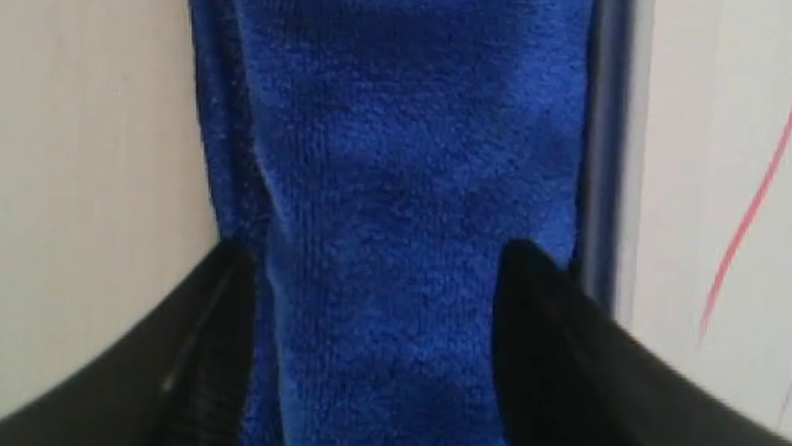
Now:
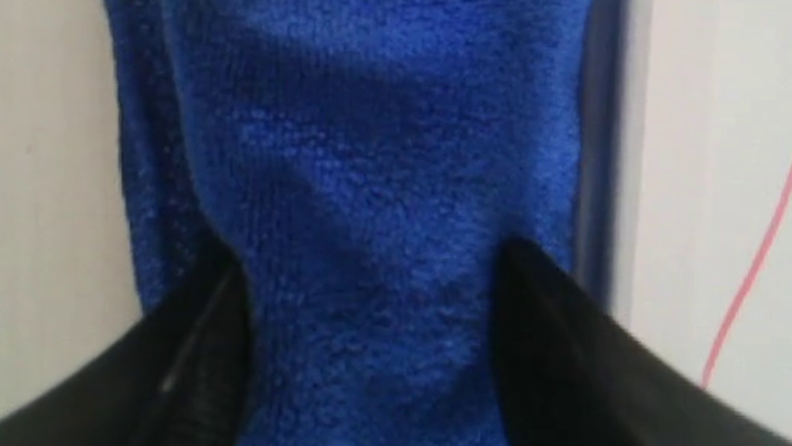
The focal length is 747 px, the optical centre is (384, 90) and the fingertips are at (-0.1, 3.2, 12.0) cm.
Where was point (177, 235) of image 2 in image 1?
[242, 153]
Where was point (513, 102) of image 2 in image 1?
[518, 33]
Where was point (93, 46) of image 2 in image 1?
out of view
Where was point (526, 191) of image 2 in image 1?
[532, 113]
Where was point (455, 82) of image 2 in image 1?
[469, 15]
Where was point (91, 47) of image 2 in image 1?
out of view
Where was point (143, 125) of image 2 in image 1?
[216, 60]
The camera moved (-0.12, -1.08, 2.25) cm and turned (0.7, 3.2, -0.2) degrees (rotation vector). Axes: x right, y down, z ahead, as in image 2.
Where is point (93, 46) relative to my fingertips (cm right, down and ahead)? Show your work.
Match in image 1: out of view, so can't triangulate
Estimated depth ≈ 13.2 cm
Right of the camera = (x - centre x) * depth / focal length = (93 - 384) * 13.2 / 747 = -5.1 cm
Down from the camera = (y - centre y) * depth / focal length = (46 - 90) * 13.2 / 747 = -0.8 cm
Offset = (right, down, depth) - fingertips = (-5.1, -0.8, 13.2) - (-0.1, 3.2, 12.0) = (-5.0, -4.0, 1.2) cm
Between the fingers? no
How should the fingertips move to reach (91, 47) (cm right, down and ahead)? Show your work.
Match in image 1: out of view, so can't triangulate
Estimated depth ≈ 13.2 cm
Right of the camera = (x - centre x) * depth / focal length = (91 - 384) * 13.2 / 747 = -5.2 cm
Down from the camera = (y - centre y) * depth / focal length = (47 - 90) * 13.2 / 747 = -0.8 cm
Offset = (right, down, depth) - fingertips = (-5.2, -0.8, 13.2) - (-0.1, 3.2, 12.0) = (-5.1, -4.0, 1.2) cm
Between the fingers? no
